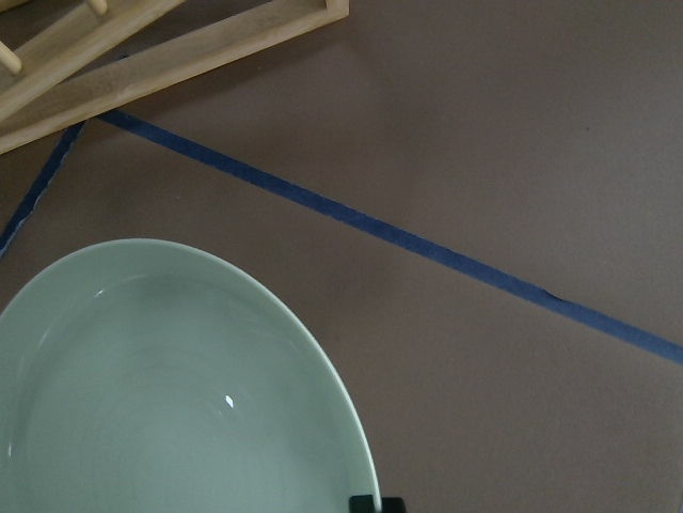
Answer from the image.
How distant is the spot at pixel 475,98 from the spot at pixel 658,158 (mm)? 114mm
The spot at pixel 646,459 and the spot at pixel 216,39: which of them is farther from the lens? the spot at pixel 216,39
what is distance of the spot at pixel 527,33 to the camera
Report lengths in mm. 329mm
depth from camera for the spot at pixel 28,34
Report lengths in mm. 339mm
